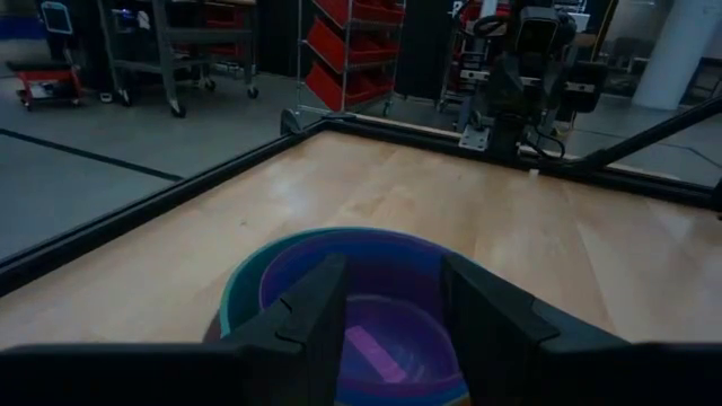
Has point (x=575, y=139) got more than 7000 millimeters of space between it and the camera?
no
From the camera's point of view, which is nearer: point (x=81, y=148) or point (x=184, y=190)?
point (x=184, y=190)
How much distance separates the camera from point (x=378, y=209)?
482 millimeters
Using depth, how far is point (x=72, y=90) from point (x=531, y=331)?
4204 millimeters
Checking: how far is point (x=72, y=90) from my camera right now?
3195 millimeters
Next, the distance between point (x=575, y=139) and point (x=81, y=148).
4466 millimeters
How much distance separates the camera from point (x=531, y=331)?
62 millimeters
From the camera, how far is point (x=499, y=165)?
696 millimeters
